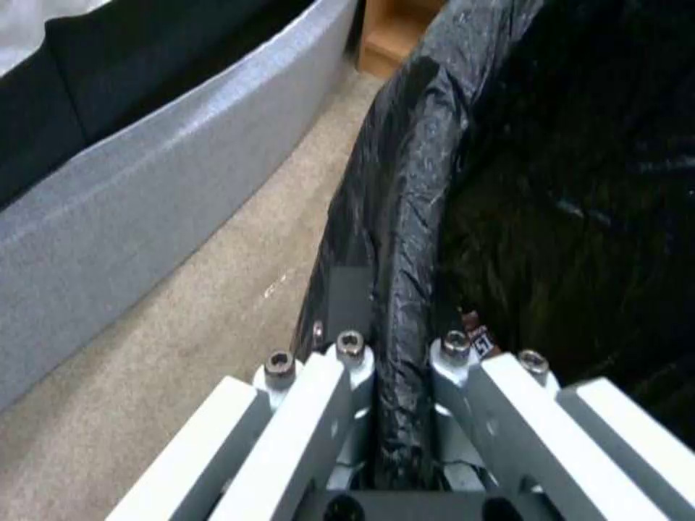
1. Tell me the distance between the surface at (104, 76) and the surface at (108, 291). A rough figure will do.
0.20 m
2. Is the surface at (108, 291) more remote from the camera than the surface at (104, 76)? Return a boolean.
True
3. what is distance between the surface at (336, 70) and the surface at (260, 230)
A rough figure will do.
0.40 m
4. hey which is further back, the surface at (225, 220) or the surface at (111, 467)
The surface at (225, 220)
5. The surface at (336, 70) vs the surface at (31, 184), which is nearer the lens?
The surface at (31, 184)
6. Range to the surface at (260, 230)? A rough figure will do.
0.61 m
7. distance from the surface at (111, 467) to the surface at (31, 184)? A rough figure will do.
0.25 m
